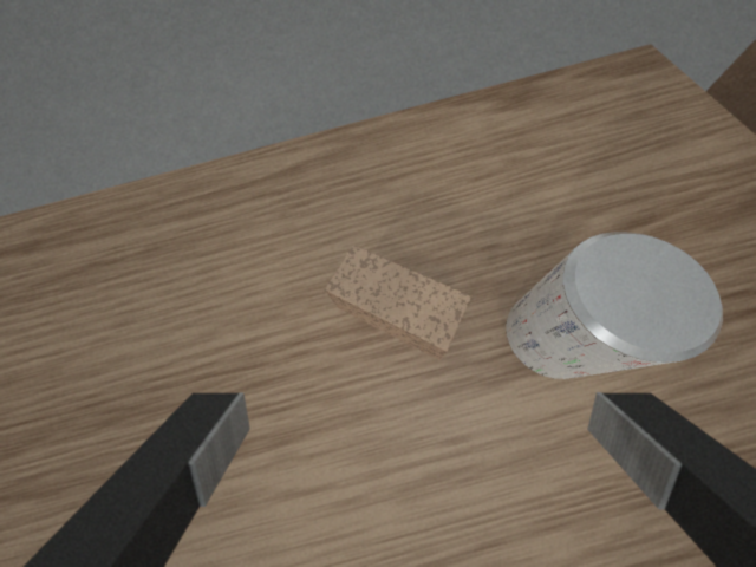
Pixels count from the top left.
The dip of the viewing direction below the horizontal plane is 66 degrees.
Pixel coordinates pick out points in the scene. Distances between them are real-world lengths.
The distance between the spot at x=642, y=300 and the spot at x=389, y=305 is 147 mm.
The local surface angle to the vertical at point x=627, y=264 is 90 degrees.
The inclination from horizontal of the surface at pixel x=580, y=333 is 90 degrees.
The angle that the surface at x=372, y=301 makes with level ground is 0 degrees.
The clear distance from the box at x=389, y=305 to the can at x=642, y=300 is 39 mm.
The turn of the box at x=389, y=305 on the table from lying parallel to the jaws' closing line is 29 degrees.
